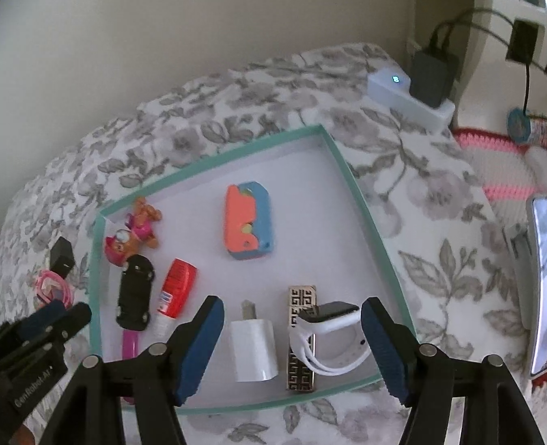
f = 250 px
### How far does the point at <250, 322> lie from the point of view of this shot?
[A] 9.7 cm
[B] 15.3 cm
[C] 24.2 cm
B

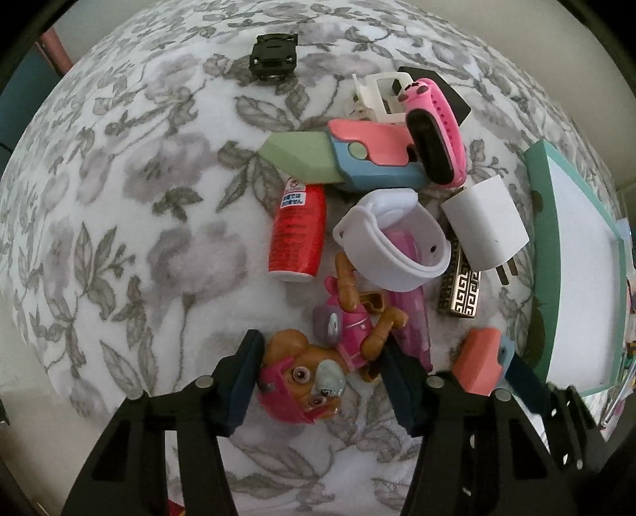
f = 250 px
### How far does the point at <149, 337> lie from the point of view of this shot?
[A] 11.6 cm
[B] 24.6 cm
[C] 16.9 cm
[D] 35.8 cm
A

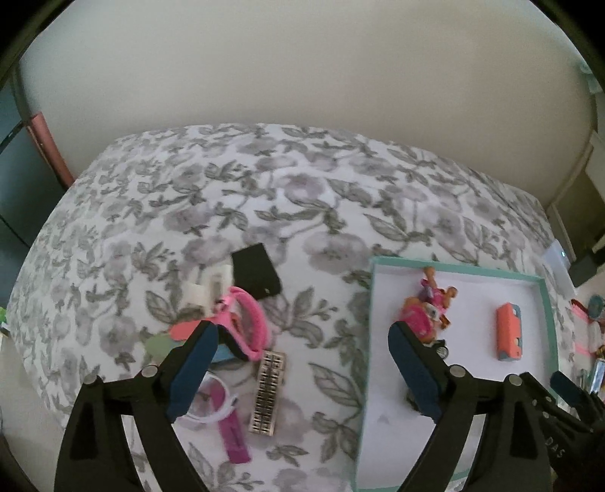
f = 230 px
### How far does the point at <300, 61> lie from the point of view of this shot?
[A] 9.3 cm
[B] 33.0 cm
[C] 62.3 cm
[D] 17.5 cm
B

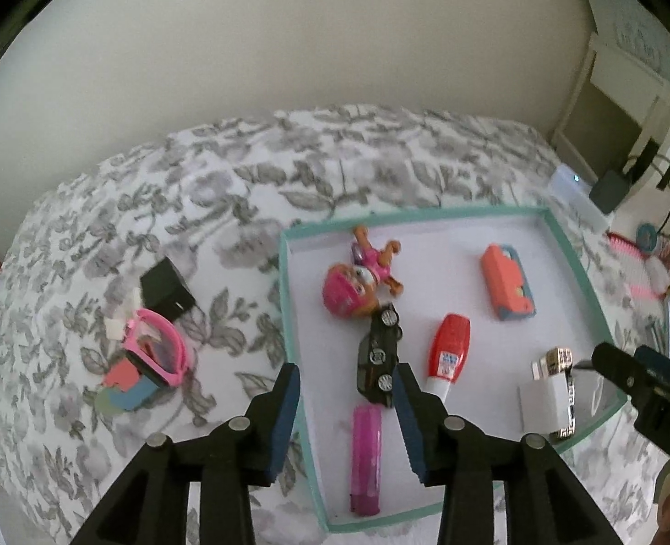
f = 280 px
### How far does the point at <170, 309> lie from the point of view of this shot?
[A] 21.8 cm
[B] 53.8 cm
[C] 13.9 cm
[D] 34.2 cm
A

